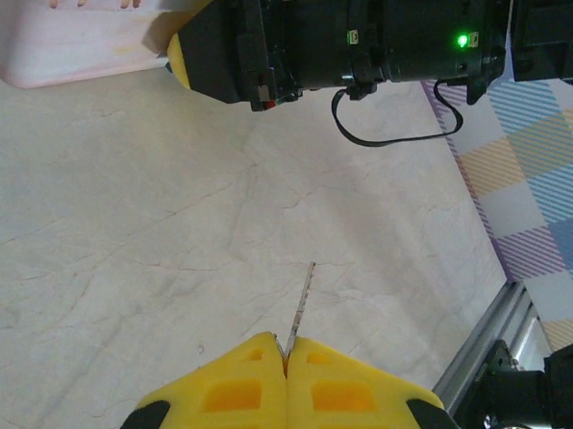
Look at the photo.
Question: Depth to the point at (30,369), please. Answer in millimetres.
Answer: 183 millimetres

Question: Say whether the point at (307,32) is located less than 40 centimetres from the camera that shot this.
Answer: yes

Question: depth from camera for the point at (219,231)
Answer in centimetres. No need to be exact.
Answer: 29 centimetres

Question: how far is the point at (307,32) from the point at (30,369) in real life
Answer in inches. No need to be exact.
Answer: 9 inches

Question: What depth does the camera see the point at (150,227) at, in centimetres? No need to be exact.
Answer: 25 centimetres

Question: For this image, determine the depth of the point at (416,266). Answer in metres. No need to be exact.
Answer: 0.47 metres

